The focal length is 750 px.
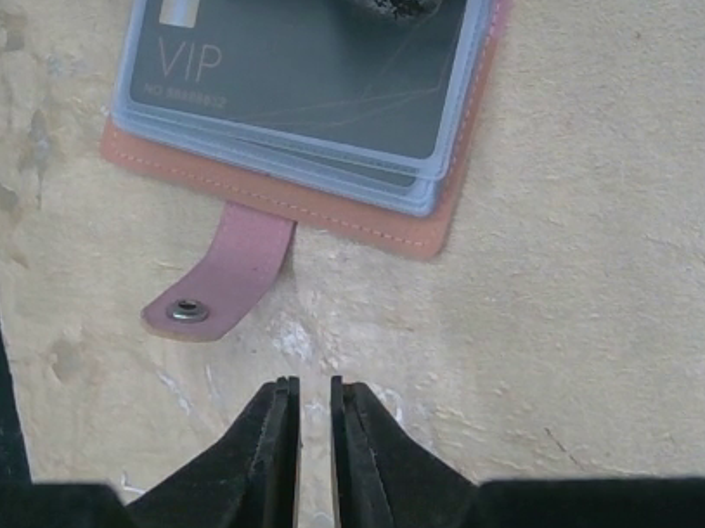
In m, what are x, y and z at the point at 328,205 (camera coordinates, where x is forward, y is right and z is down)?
(0.204, -0.007, -0.016)

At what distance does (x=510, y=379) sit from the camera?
0.196 meters

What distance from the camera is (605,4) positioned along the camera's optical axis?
0.179 m

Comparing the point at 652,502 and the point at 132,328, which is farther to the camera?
the point at 132,328

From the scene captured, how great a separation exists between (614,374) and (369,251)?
6.9cm

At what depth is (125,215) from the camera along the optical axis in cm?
22.6

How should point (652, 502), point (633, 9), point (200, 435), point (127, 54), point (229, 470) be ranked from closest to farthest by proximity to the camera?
1. point (652, 502)
2. point (229, 470)
3. point (633, 9)
4. point (127, 54)
5. point (200, 435)

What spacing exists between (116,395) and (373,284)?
9.2 cm

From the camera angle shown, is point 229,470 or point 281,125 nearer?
point 229,470

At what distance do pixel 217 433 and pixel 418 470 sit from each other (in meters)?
0.142

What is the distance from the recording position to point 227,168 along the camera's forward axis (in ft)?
0.690

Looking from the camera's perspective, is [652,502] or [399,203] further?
[399,203]

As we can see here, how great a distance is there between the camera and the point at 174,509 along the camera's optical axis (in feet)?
0.253

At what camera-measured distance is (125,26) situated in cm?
21.8

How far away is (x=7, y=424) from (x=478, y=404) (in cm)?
15.8

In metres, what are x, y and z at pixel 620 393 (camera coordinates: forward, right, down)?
(0.189, 0.066, 0.032)

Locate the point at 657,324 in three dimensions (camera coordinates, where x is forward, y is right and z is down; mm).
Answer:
(184, 73, 14)

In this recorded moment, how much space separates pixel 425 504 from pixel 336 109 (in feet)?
0.403

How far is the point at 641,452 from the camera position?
189 millimetres

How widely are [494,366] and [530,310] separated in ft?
0.057

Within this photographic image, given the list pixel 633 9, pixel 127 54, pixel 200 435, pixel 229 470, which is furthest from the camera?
pixel 200 435

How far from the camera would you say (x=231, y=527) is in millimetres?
72

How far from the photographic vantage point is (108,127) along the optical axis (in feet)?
0.734
